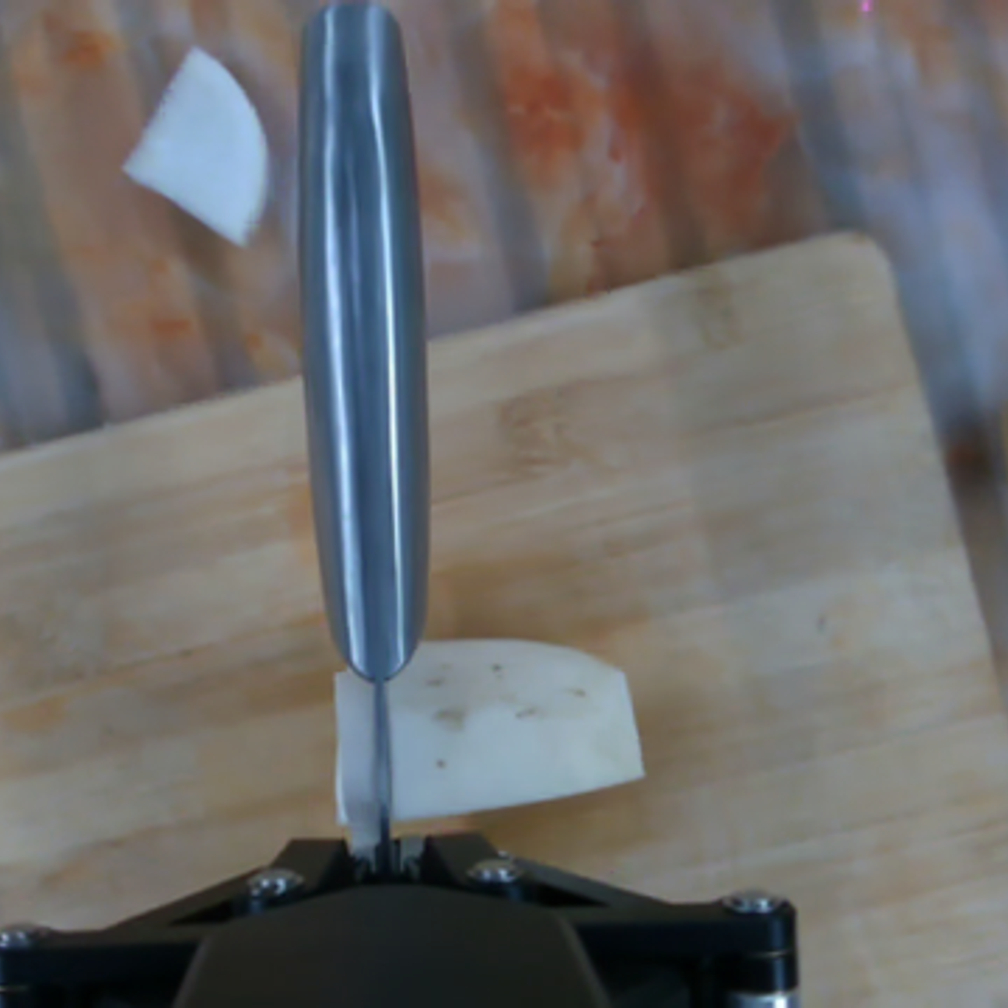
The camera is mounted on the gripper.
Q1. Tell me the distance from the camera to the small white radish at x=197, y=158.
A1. 32.1 cm.

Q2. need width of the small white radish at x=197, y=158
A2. Probably around 3.3 cm.

